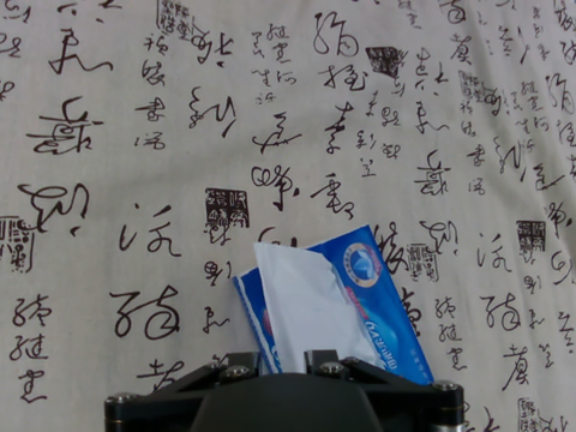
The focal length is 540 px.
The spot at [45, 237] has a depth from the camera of 31 cm.
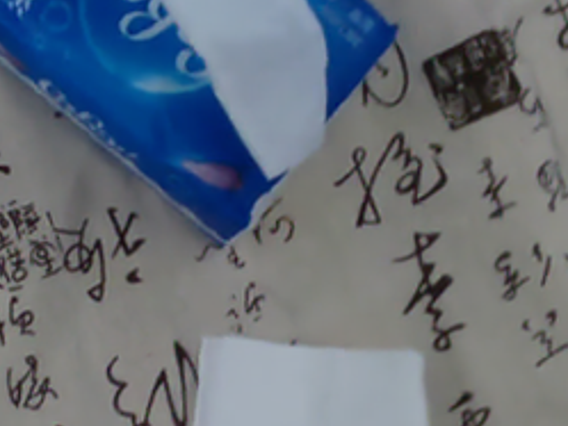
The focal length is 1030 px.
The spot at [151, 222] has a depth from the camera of 38 cm.
